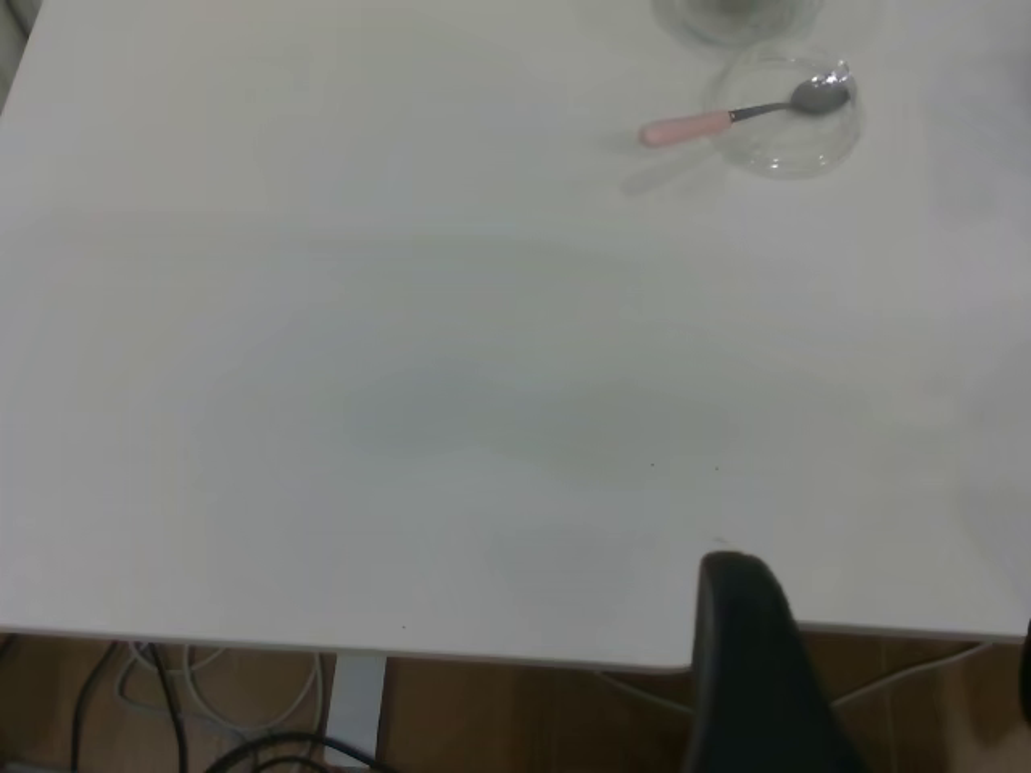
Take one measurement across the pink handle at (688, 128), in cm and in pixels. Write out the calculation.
True size ≈ 5.4 cm
Edges: (639, 138), (729, 120)
Apparent size = √((729 - 639)² + (138 - 120)²) = 92 px
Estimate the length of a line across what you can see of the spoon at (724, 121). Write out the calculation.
True size ≈ 12.3 cm
Edges: (646, 144), (847, 87)
Apparent size = √((847 - 646)² + (144 - 87)²) = 209 px
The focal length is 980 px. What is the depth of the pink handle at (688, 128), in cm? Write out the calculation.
Depth = focal length × true size / apparent size = 980 × 5.4 / 92 = 57.5 cm
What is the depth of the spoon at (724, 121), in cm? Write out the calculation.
Depth = focal length × true size / apparent size = 980 × 12.3 / 209 = 57.7 cm
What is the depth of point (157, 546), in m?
0.468
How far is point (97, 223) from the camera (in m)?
0.540
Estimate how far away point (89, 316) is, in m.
0.517
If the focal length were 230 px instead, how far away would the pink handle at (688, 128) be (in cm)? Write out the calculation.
Depth = focal length × true size / apparent size = 230 × 5.4 / 92 = 13.5 cm
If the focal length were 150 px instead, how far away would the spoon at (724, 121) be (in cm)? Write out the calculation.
Depth = focal length × true size / apparent size = 150 × 12.3 / 209 = 8.8 cm
